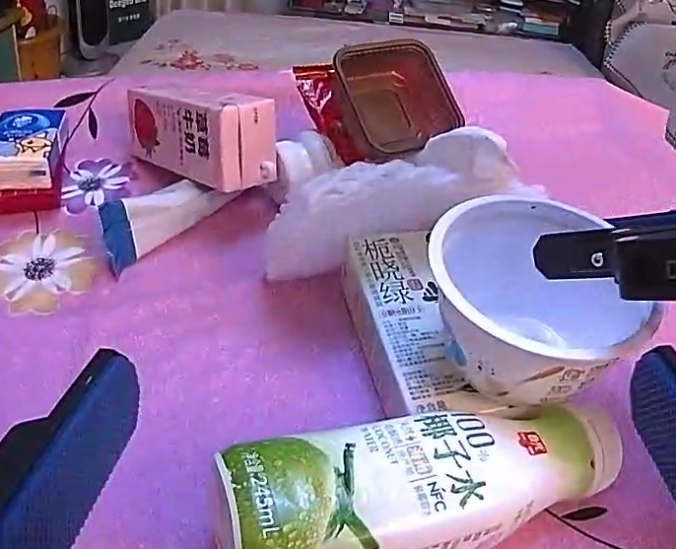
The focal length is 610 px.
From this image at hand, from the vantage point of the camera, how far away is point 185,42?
6.992ft

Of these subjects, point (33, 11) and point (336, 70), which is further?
point (33, 11)

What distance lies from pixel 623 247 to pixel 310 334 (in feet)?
0.577

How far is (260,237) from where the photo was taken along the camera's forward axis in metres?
0.369

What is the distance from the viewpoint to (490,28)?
2375 millimetres

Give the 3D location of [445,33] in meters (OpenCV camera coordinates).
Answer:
(0.443, -0.992, 2.332)

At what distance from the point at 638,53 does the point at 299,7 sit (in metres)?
1.441

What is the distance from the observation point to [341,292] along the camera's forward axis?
1.108ft

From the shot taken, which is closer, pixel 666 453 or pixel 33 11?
pixel 666 453

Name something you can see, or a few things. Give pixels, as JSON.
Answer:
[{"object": "coconut-water bottle", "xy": [413, 499]}]

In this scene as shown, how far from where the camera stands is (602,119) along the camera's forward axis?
50.8 centimetres

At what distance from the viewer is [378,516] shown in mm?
182

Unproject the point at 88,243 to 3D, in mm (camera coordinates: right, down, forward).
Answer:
(-155, -15, 353)

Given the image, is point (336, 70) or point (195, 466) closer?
point (195, 466)

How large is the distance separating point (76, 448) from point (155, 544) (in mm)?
151

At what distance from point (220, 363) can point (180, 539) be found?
9.6 centimetres

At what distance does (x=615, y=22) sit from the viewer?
6.272ft

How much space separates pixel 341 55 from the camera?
348 mm
